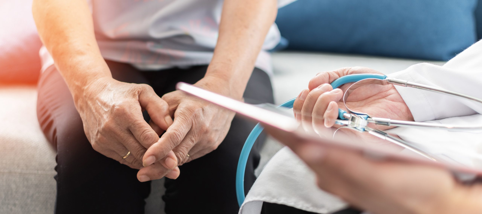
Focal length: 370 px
From the camera, how far is the white coat cuff?
1. 19.7 in 2. 10.7 in 3. 36.3 in
Answer:
1. 19.7 in
What distance is the spot at <94, 174> from the camera at?
1. 93.2 in 2. 23.1 in 3. 46.4 in
Answer:
2. 23.1 in
Please tell me the depth of the spot at <56, 13> as seen from the camera.
1. 26.0 in 2. 37.6 in
Answer:
1. 26.0 in
camera to the spot at <8, 157> distance pls
1. 48.2 in 2. 26.2 in 3. 162.8 in 4. 88.6 in
Answer:
2. 26.2 in
Taking depth into account, what's the distance between the spot at <56, 13> and the white coat cuff at pixel <415, 94>?
1. 23.7 in 2. 34.3 in 3. 11.3 in 4. 16.3 in
Answer:
1. 23.7 in
Along the viewing direction, how far away is the spot at <64, 45>?
1. 9.4 in 2. 25.2 in 3. 5.8 in 4. 15.4 in
Answer:
2. 25.2 in
